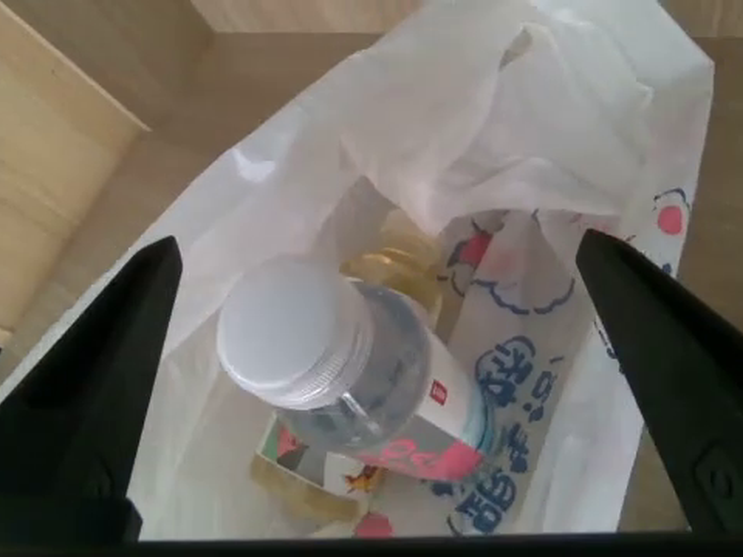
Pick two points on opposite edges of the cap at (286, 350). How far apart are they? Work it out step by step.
True span ≈ 3.8 cm
Edges: (263, 397), (328, 267)
Span in pixels = sqrt((328 - 263)^2 + (397 - 267)^2) = 145 px
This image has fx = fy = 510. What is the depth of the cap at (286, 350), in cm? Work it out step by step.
Depth = focal length * true span / span in pixels = 510 * 3.8 / 145 = 13.4 cm
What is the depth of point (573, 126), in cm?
23.7
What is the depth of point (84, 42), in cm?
48.2
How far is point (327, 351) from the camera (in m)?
0.128
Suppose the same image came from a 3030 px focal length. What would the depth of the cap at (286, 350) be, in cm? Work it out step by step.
Depth = focal length * true span / span in pixels = 3030 * 3.8 / 145 = 79.4 cm
